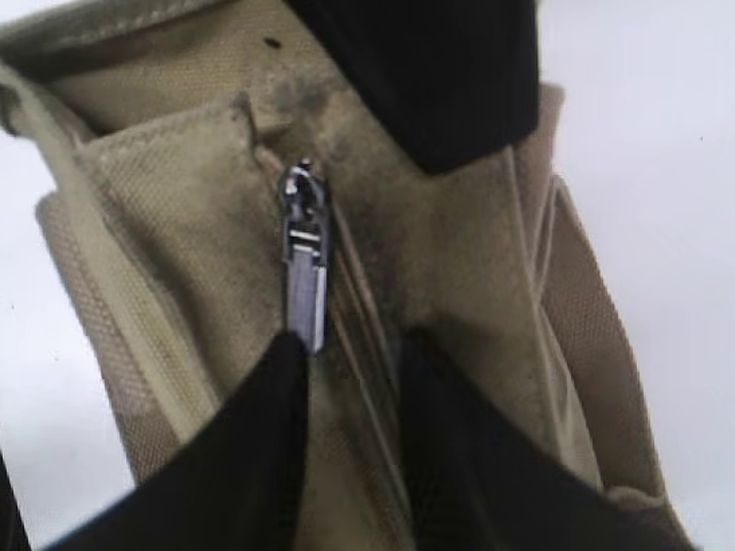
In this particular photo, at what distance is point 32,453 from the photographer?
0.311m

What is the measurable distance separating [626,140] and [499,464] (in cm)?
30.2

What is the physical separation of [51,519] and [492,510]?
0.302 meters

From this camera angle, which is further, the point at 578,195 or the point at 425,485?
the point at 578,195

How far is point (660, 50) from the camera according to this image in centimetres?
34.2

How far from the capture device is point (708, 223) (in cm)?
34.7

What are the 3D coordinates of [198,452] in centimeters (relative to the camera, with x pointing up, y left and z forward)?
(-2.1, 2.1, 8.1)

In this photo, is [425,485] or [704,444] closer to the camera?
[425,485]

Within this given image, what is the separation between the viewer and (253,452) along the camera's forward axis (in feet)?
0.266

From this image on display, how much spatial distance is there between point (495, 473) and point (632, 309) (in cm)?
29.2

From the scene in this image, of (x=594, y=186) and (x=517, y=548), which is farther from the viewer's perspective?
(x=594, y=186)

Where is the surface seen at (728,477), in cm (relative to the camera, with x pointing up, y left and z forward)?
(-10.5, -18.8, 35.1)

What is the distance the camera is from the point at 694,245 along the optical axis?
346 millimetres

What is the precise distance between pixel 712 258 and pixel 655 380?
2.79 inches

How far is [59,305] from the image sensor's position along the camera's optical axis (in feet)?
1.026

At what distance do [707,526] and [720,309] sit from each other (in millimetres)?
112

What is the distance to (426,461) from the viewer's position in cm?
9.6

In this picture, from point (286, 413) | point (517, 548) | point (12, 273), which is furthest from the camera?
point (12, 273)

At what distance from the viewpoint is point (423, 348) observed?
11.1 cm

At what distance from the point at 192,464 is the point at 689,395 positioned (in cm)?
33.2

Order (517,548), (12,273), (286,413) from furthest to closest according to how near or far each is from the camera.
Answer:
1. (12,273)
2. (286,413)
3. (517,548)

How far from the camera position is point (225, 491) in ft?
0.240

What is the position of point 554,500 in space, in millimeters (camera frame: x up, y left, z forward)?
(-23, -19, 70)
